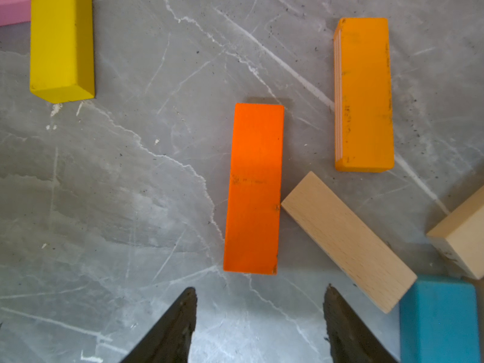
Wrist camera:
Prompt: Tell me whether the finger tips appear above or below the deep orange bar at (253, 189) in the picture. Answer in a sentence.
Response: The finger tips appear below the deep orange bar at (253, 189) in the picture.

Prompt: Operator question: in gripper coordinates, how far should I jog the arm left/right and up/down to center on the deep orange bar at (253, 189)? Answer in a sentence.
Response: The gripper should go 2 millimeters to the left and 35 millimeters up.

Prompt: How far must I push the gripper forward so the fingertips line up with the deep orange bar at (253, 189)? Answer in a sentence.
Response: Along where the gripper points, the separation between its tips and the deep orange bar at (253, 189) is 35 millimeters.

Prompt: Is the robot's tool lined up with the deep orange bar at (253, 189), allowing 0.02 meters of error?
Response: no

